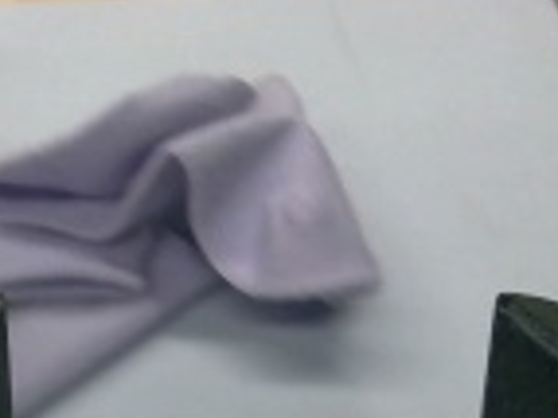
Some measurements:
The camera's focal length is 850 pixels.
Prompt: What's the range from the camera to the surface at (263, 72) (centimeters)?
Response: 32.6 cm

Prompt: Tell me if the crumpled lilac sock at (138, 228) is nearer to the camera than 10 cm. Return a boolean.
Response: false

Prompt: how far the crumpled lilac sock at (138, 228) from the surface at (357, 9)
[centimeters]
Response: 19.3 cm

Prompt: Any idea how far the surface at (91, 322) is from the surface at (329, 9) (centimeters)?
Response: 21.0 cm

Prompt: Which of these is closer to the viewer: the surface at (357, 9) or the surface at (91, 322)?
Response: the surface at (91, 322)

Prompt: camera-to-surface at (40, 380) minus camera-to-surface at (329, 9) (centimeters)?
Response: -17.9 cm

